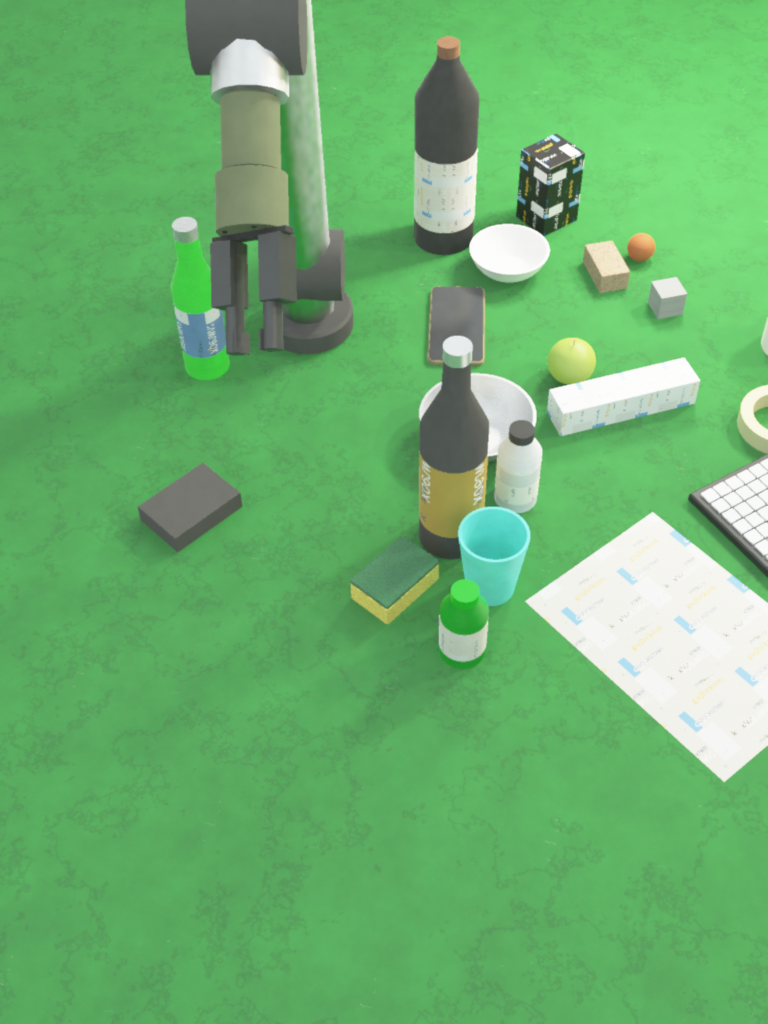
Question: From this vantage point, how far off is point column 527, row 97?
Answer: about 7.0 ft

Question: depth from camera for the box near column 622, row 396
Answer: about 5.3 ft

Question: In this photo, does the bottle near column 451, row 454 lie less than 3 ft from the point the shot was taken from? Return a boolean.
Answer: false

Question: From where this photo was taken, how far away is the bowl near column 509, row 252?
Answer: about 6.1 ft

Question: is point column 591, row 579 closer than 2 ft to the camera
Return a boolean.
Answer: false

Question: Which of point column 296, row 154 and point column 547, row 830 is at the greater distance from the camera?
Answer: point column 296, row 154

